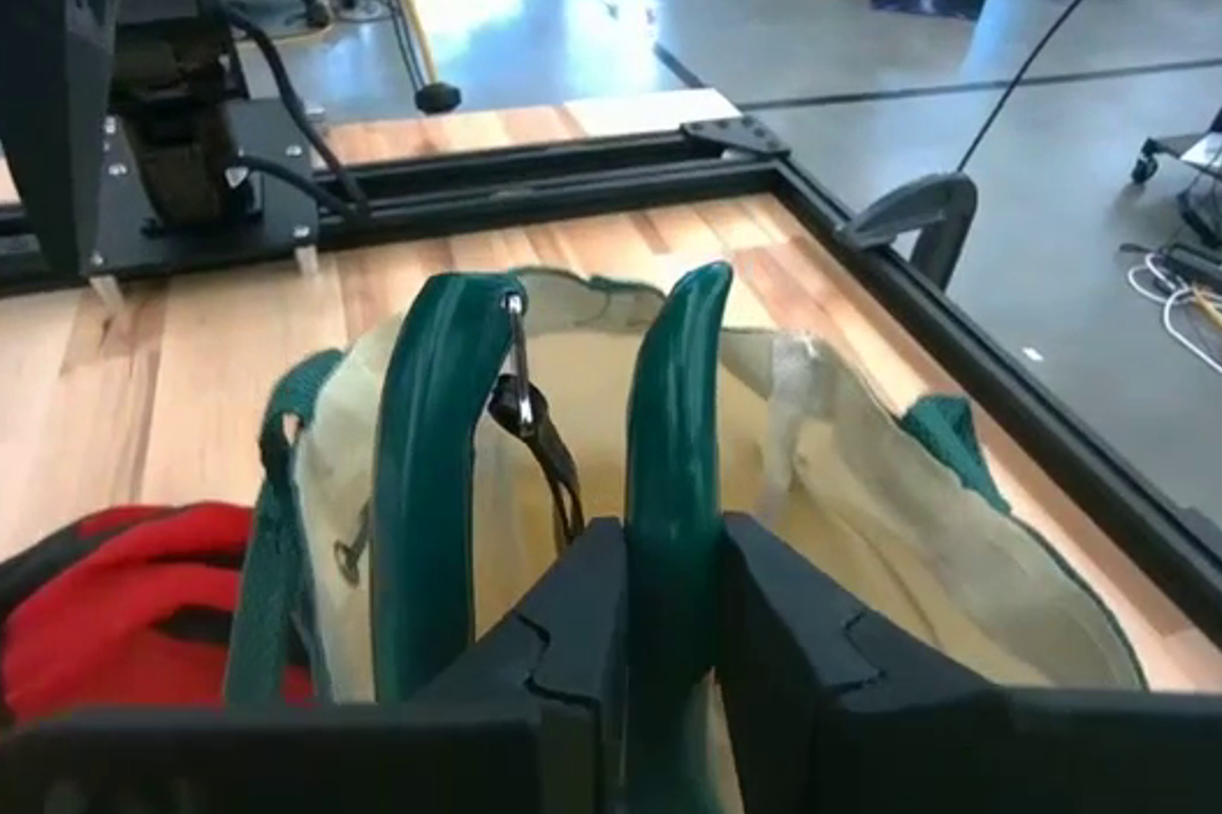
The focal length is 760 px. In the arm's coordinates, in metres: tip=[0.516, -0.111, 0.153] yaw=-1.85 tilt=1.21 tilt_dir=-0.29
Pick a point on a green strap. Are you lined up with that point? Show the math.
Green strap: at (272, 576)
Where the gripper would land if lowered vertically: (665, 547)
Gap right in the image ≈ -0.081 m
Gap up in the image ≈ 0.031 m, ignoring height (the point only appears below the landing spot because of the viewpoint)
Image right, in the arm's axes = (cos(yaw), sin(yaw)) = (cos(-1.85), sin(-1.85)) = (-0.276, -0.961)
Image up, in the arm's axes = (-sin(yaw), cos(yaw)) = (0.961, -0.276)
Move = gap right × image right + gap up × image up = -0.081 × (-0.276, -0.961) + 0.031 × (0.961, -0.276) = (0.052, 0.069) m
New position = tip + move = (0.516, -0.111) + (0.052, 0.069) = (0.568, -0.042) m
Distance to move = √(0.052² + 0.069²) = 0.086 m
Lined up (within 0.02 m)? 0.086 ≥ 0.02, so no
